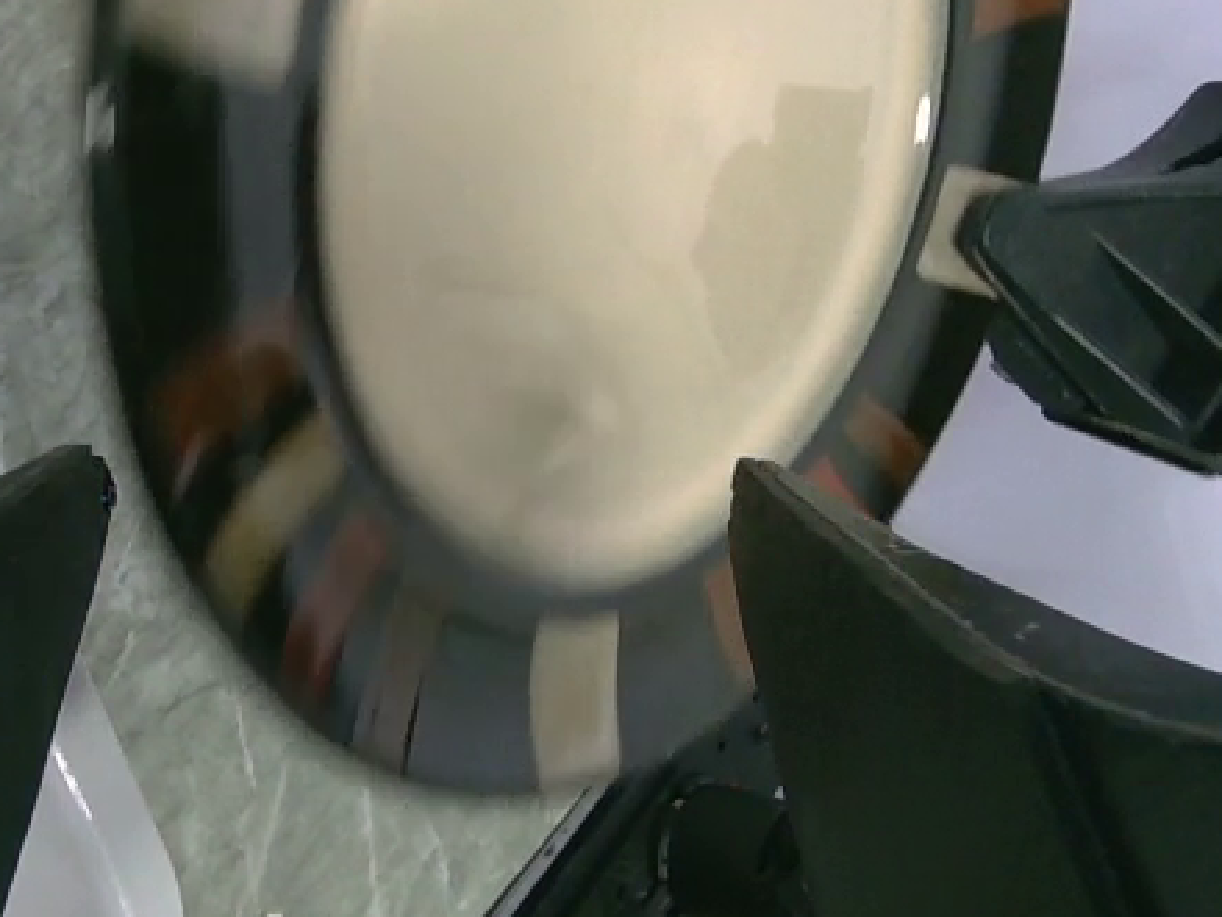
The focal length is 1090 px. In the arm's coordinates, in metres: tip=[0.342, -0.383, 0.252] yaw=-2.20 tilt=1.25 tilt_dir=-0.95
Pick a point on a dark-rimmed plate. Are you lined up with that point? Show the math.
Dark-rimmed plate: at (454, 676)
Spot straight below the gripper: (416, 478)
Gap right in the image ~ 0.013 m
Gap up in the image ~ -0.026 m
Image right, in the arm's axes = (cos(yaw), sin(yaw)) = (cos(-2.20), sin(-2.20)) = (-0.589, -0.808)
Image up, in the arm's axes = (-sin(yaw), cos(yaw)) = (0.808, -0.589)
Move = gap right * image right + gap up * image up = 0.013 * (-0.589, -0.808) + (-0.026) * (0.808, -0.589) = (-0.029, 0.005) m
Goal = tip + move = (0.342, -0.383) + (-0.029, 0.005) = (0.313, -0.378) m
Length of the move = sqrt((-0.029)**2 + 0.005**2) = 0.029 m
Lined up (within 0.02 m)? 0.029 >= 0.02, so no
